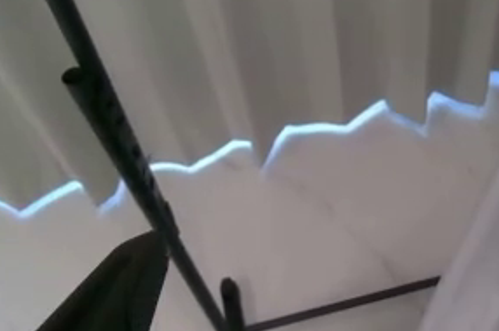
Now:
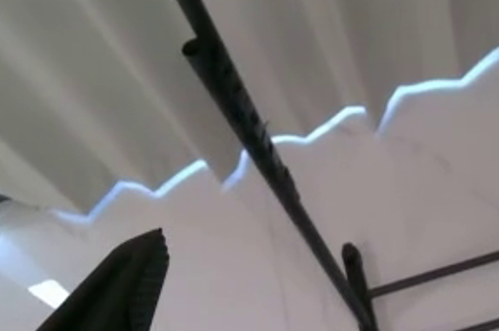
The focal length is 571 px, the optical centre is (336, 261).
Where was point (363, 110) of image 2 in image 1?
[250, 145]
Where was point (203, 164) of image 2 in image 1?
[78, 186]
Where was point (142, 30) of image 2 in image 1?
[18, 41]
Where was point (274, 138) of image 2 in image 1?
[157, 166]
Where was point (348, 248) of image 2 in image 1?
[227, 283]
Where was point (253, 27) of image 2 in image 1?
[142, 52]
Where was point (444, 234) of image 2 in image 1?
[322, 273]
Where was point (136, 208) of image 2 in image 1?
out of view
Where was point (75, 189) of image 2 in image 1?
out of view
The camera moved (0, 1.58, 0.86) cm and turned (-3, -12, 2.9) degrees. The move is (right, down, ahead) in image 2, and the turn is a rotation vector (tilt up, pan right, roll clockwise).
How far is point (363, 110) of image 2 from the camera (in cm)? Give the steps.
Match in image 1: (250, 145)
Lens distortion: small
Corrected for the turn = (250, 145) rotated by (3, 12, -2.9) degrees = (363, 116)
Shift in y = 116 - 110 = 6 px, too small to triangulate
Depth by eye ≈ 142.6 cm
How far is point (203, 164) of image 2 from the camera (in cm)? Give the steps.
Match in image 1: (78, 186)
Lens distortion: small
Corrected for the turn = (78, 186) rotated by (3, 12, -2.9) degrees = (206, 171)
Shift in y = 171 - 164 = 7 px, too small to triangulate
Depth by eye ≈ 148.1 cm
